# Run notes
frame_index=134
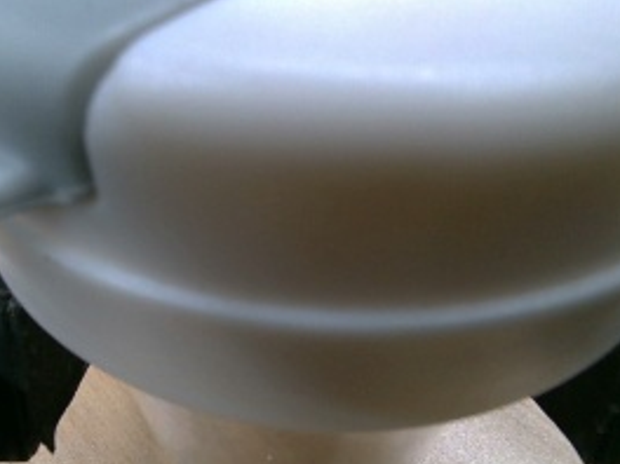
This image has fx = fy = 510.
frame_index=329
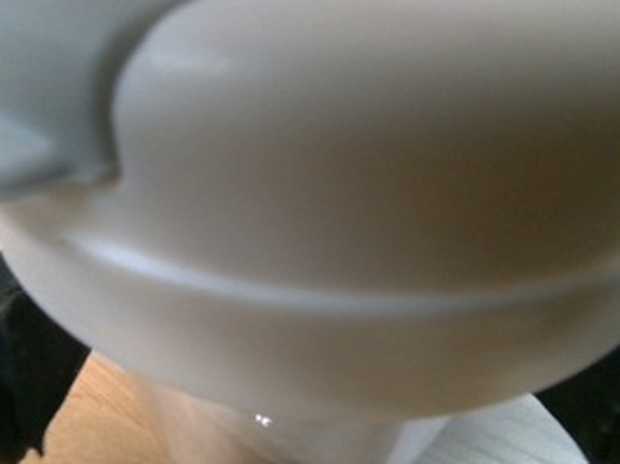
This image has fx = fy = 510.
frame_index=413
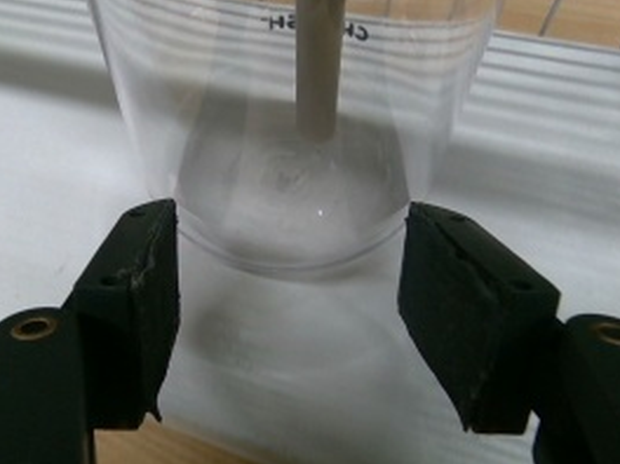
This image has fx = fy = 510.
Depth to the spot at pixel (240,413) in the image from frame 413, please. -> Approximately 10.9cm
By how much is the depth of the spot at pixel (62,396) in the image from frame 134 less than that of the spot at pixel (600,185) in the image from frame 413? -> 6.8cm
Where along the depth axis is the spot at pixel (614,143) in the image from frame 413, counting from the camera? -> Approximately 15.4cm
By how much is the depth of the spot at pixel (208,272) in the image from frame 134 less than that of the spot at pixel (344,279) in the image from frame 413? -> 7.1cm
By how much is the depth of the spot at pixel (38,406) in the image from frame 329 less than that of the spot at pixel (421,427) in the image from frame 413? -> 2.7cm
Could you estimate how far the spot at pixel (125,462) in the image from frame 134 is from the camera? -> Approximately 12.0cm
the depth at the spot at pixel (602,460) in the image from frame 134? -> Approximately 7.8cm
